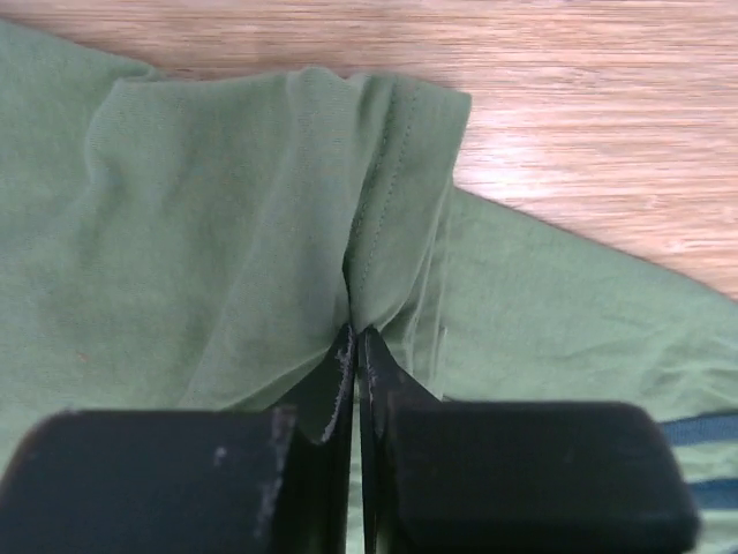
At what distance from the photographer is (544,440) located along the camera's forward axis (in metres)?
0.032

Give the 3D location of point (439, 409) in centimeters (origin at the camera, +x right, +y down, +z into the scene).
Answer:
(0.5, 1.0, 3.4)

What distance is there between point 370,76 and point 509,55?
41mm

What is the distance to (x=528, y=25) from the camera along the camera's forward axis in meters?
0.126

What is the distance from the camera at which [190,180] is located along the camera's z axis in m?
0.132

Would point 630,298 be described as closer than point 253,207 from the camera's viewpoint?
No

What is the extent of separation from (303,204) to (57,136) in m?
0.071

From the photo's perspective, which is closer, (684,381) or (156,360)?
(156,360)

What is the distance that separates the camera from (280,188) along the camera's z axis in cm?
13.2

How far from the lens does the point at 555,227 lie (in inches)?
5.98

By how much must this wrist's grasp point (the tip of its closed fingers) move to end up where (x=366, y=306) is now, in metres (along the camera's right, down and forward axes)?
(0.002, -0.010, -0.003)

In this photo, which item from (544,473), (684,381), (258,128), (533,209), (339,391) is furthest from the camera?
(684,381)

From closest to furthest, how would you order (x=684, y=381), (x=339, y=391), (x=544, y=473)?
(x=544, y=473)
(x=339, y=391)
(x=684, y=381)

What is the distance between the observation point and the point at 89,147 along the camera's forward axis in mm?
125

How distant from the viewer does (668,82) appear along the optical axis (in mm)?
137

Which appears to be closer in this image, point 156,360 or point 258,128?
point 258,128

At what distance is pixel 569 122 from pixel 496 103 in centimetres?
2.5

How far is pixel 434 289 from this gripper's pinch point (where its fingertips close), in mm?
29

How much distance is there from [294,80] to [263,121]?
0.047ft

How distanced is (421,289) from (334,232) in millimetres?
36

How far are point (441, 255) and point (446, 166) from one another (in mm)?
30

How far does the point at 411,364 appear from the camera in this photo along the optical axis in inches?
6.36

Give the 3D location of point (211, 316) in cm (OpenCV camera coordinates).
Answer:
(-5.2, 1.2, 14.9)

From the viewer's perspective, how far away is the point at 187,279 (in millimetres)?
143

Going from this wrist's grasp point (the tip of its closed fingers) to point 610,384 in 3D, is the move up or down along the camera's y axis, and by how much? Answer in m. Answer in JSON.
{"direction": "down", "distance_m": 0.023}

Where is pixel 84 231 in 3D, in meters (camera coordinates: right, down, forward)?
(-0.085, -0.014, 0.134)

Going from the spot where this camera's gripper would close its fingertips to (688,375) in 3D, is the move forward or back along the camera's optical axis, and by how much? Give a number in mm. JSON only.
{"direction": "forward", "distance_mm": 32}
